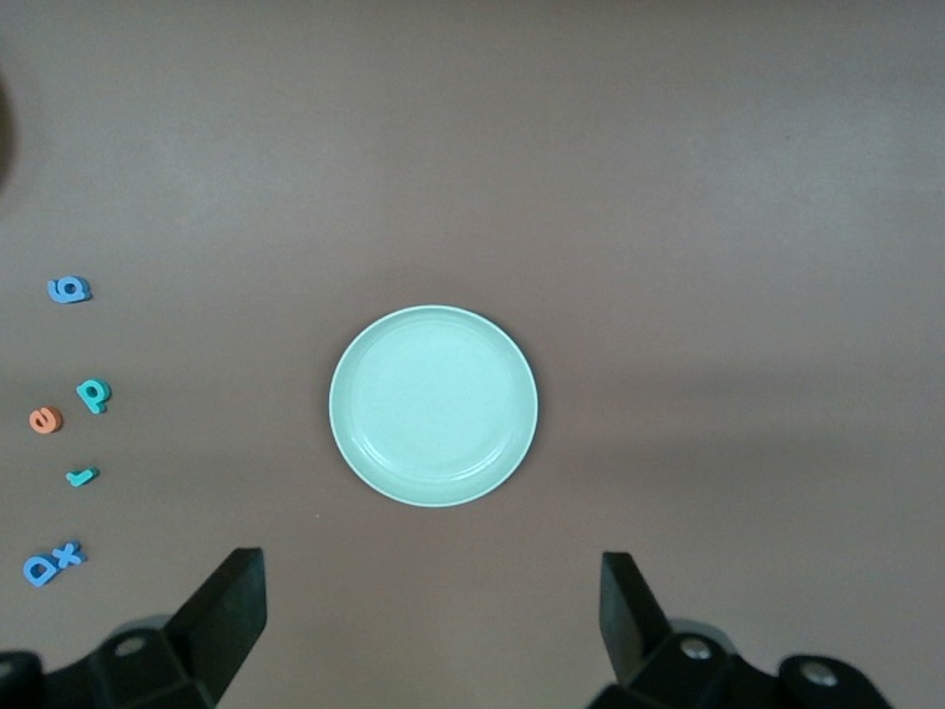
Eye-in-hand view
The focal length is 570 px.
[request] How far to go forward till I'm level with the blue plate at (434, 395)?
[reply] 39.8 centimeters
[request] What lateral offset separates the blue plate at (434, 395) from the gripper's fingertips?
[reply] left: 2.6 centimeters
